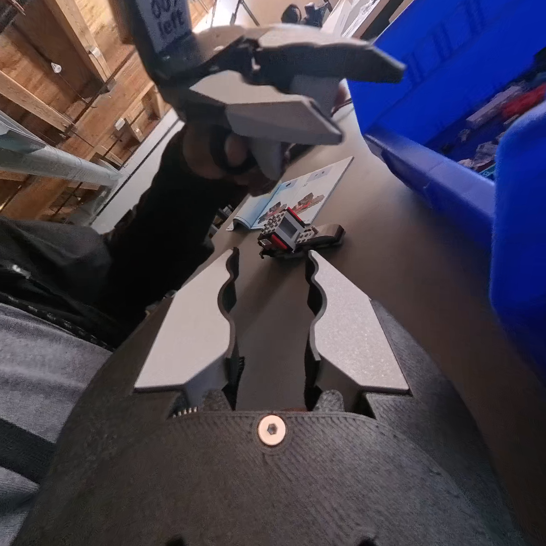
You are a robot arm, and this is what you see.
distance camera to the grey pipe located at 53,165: 3343 mm.
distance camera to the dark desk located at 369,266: 192 mm.
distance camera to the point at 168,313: 85 mm.
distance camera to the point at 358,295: 98 mm.
